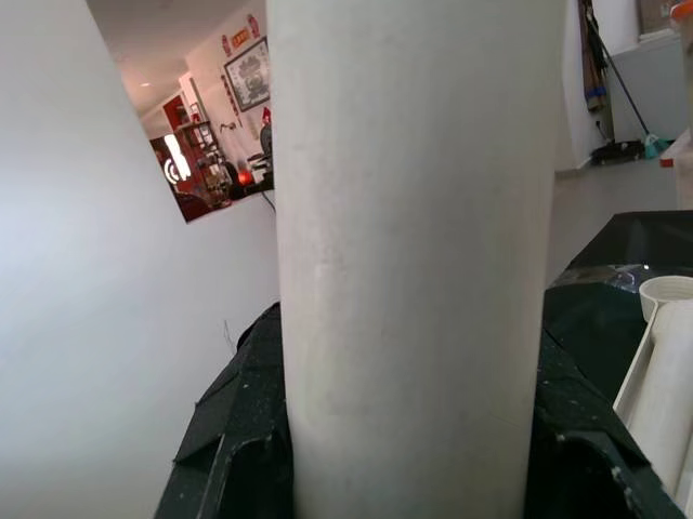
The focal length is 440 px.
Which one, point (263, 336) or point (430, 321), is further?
point (263, 336)

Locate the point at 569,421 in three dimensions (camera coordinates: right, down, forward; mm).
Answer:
(30, 22, 59)

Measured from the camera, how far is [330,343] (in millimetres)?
54

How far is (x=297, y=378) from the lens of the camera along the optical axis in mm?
58

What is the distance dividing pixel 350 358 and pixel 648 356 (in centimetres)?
45.8

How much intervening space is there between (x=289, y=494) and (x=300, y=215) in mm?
38

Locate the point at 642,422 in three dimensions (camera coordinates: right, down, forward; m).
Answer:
(0.231, 0.128, 0.341)

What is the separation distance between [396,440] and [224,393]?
0.090ft

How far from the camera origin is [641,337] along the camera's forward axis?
1.501 ft

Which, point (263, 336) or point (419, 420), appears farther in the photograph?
point (263, 336)

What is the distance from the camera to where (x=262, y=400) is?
0.062 metres

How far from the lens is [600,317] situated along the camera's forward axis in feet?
1.701

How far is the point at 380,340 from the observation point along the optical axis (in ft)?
0.173

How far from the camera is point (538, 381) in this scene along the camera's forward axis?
6.6 centimetres

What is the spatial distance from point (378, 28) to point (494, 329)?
0.038m

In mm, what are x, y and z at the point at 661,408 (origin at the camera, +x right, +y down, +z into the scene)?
(244, 116, 339)

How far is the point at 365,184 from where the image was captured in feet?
0.169

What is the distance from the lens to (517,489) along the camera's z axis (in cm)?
6.0

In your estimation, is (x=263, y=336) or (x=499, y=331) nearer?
(x=499, y=331)

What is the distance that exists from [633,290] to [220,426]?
61.9 cm
